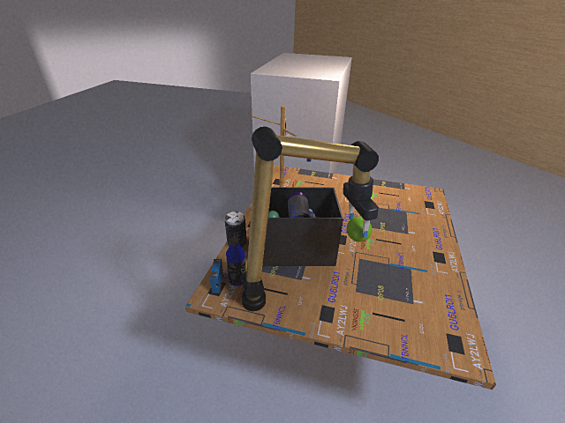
<question>What's the distance to the box @ (x=216, y=276) from the camera position in m? Leave out the unit.</question>
<answer>1.043</answer>
<question>Please report the distance between the lens and the jar @ (x=298, y=205). Use m. Leave out the unit.</question>
<answer>1.107</answer>
<question>Give me the range from the camera to the bottle @ (x=236, y=262). Use m. Leave out the unit.</question>
<answer>1.034</answer>
<question>Is pixel (x=297, y=259) farther from the camera than pixel (x=259, y=278), or is it the other way around?</question>
<answer>pixel (x=297, y=259)</answer>
<question>camera to pixel (x=313, y=279) distance pls
Use m. Leave out the unit.</question>
<answer>1.129</answer>
